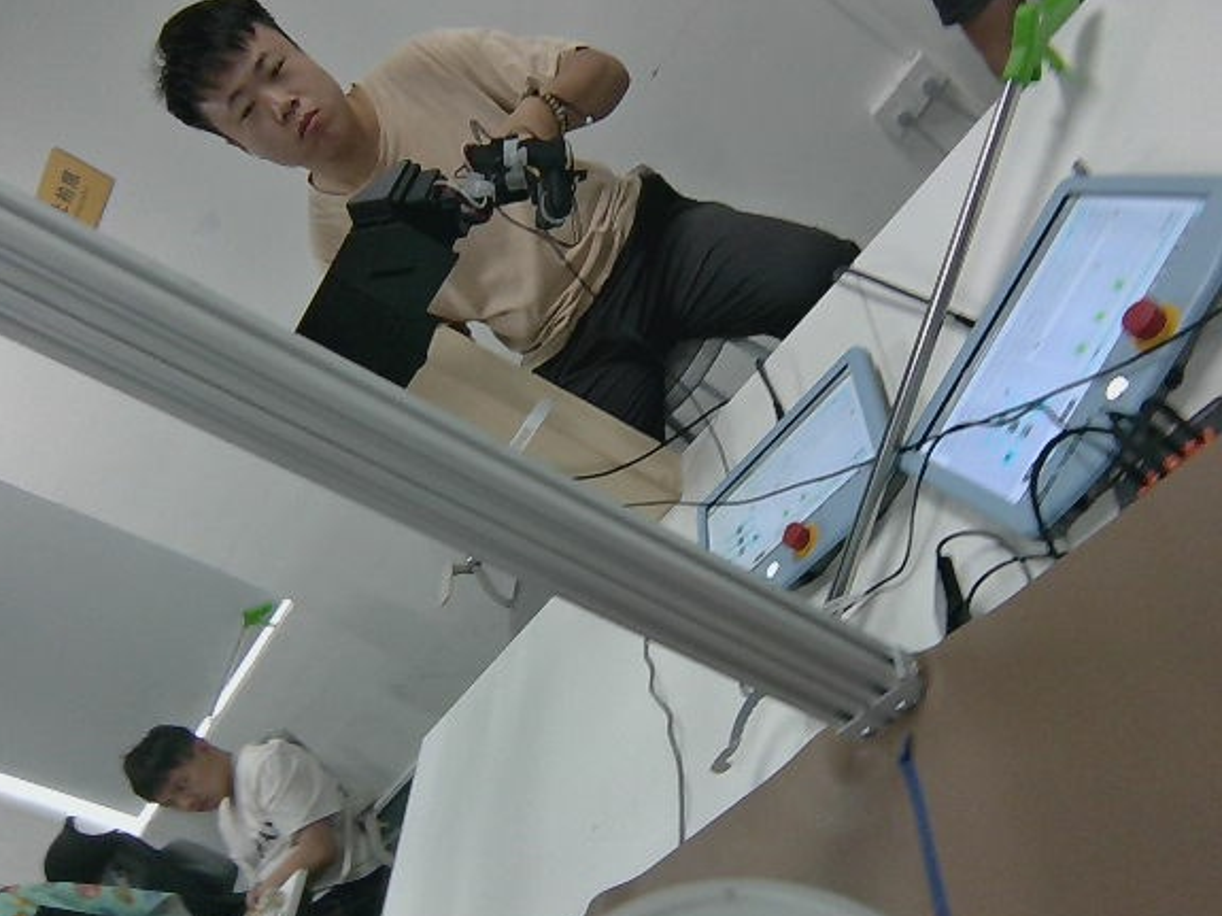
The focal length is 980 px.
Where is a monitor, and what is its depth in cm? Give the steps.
Location: (1121, 243)
Opposite edges: (978, 511), (1177, 177)
Apparent span = √((1177 - 978)² + (511 - 177)²) = 389 px
Real span ≈ 29.7 cm
Distance from the camera = focal length × real span / apparent span = 980 × 29.7 / 389 = 74.8 cm
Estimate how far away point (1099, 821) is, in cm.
49.2
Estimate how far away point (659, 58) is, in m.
2.237
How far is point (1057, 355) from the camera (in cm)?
78.3
